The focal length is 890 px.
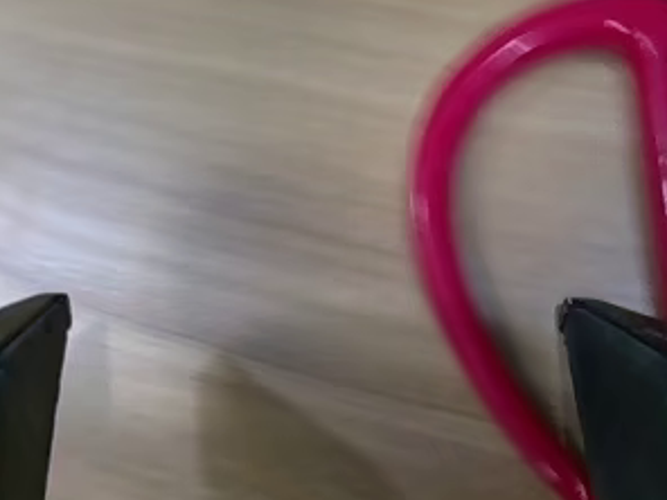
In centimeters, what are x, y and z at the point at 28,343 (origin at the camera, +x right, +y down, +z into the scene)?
(-3.7, 1.1, 10.5)

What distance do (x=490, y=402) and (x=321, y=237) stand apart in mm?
35

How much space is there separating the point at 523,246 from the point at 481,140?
0.017 meters

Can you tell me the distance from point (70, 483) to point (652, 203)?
0.095m

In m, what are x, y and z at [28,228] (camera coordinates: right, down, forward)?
(-0.052, -0.004, 0.147)

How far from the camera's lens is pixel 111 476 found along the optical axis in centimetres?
13.4

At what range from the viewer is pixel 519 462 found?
0.121 meters

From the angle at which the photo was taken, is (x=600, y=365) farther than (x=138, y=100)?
No

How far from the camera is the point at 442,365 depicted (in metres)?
0.126

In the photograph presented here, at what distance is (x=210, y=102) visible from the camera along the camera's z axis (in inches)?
5.70

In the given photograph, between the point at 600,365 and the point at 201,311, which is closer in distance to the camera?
the point at 600,365

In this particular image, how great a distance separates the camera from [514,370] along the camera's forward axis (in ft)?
0.410

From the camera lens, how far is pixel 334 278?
13.3cm

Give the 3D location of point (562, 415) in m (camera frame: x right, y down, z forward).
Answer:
(0.031, 0.022, 0.122)

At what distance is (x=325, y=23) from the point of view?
14.3 cm

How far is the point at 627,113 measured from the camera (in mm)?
129

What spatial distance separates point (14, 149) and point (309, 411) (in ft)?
0.231

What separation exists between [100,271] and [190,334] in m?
0.020

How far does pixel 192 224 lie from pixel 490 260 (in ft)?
0.153

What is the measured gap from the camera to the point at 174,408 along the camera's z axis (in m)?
0.134
